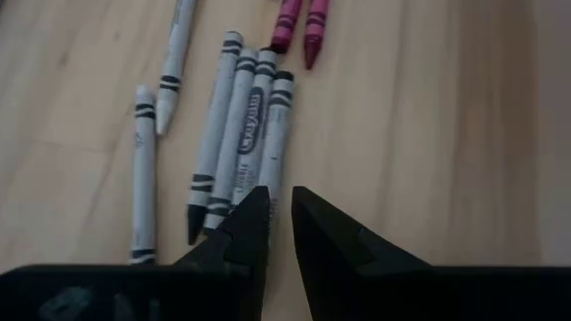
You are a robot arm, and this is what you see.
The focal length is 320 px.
Input: Turn this picture upside down. Is the pink crayon at (292, 0) then on the left or right of the grey crayon at (170, 95)?
Output: left
Input: If a visual-servo error is the pink crayon at (292, 0)'s pixel position minus the grey crayon at (170, 95)'s, does the x part of that error point right or left?
Output: right
